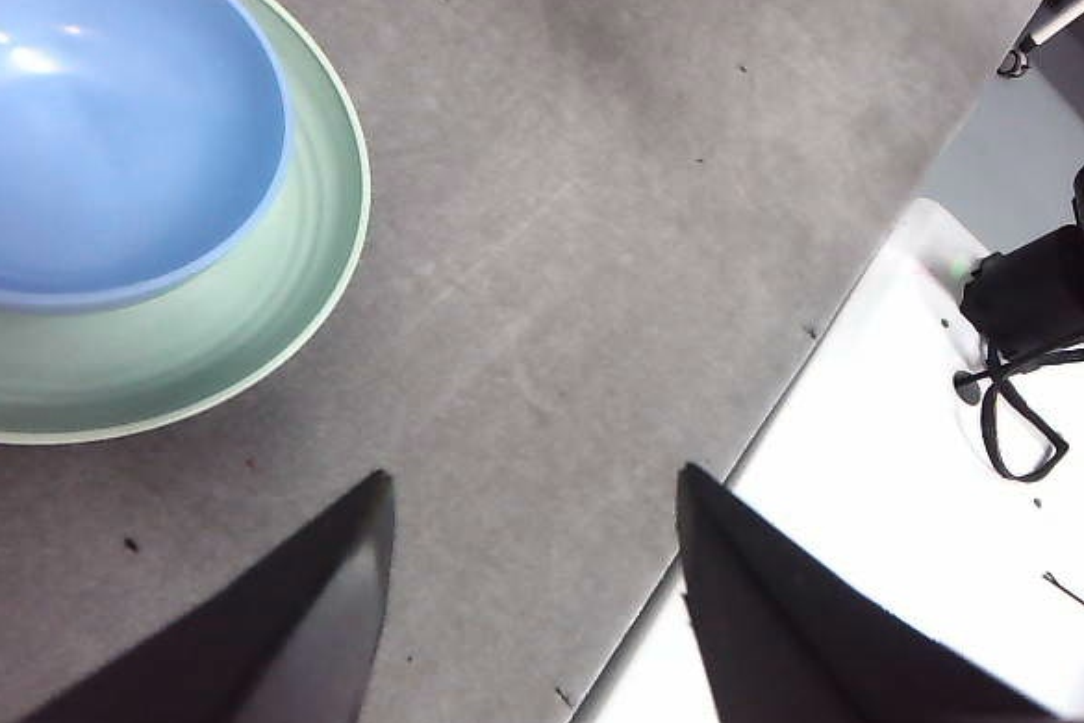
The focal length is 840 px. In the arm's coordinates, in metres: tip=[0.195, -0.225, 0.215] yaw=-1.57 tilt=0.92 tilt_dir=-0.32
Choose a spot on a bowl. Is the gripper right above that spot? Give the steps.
Bowl: pixel (89, 104)
Going straight down, the gripper lands at: (322, 640)
Offset right in the image ≈ -0.104 m
Offset up in the image ≈ 0.161 m
Image right, in the arm's axes = (cos(yaw), sin(yaw)) = (cos(-1.57), sin(-1.57)) = (0.001, -1.000)
Image up, in the arm's axes = (-sin(yaw), cos(yaw)) = (1.000, 0.001)
Move = offset right · image right + offset up · image up = -0.104 · (0.001, -1.000) + 0.161 · (1.000, 0.001) = (0.161, 0.104) m
New position = tip + move = (0.195, -0.225) + (0.161, 0.104) = (0.356, -0.121) m
Length of the move = √(0.161² + 0.104²) = 0.192 m
Lined up (within 0.02 m)? 0.192 ≥ 0.02, so no
